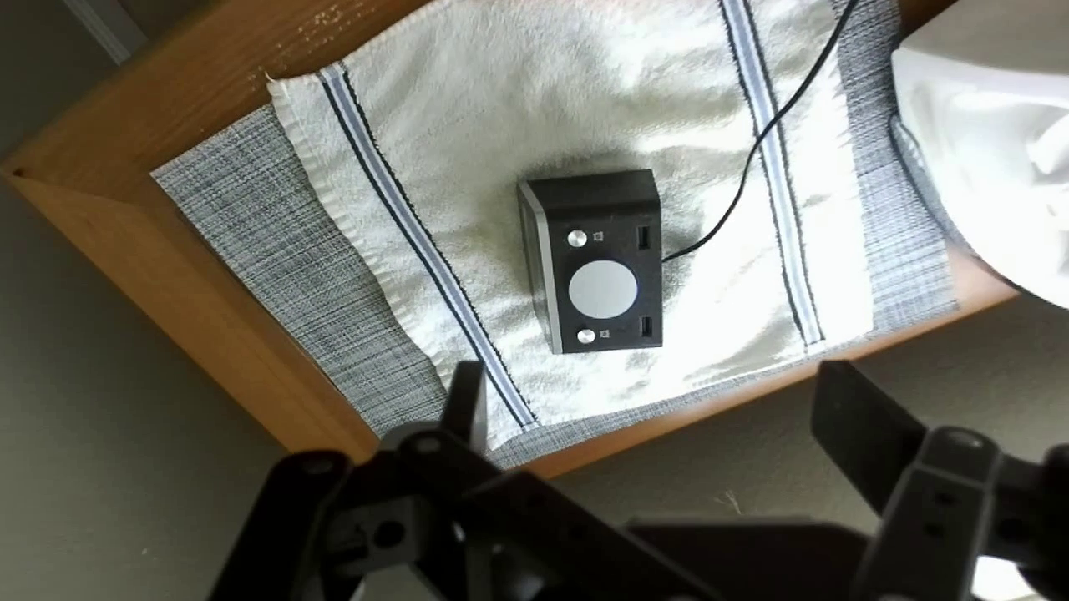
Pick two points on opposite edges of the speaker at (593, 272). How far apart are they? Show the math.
True span: about 10.9 cm
Endpoints: (586, 175), (600, 350)
Apparent span = sqrt((600 - 586)^2 + (350 - 175)^2) = 176 px
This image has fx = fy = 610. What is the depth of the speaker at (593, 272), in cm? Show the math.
Distance from the camera = focal length * true span / apparent span = 610 * 10.9 / 176 = 37.8 cm
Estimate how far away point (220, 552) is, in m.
0.651
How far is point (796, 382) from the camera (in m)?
0.504
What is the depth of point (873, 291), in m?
0.436
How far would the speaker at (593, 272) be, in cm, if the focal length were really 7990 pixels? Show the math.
Distance from the camera = focal length * true span / apparent span = 7990 * 10.9 / 176 = 494.8 cm
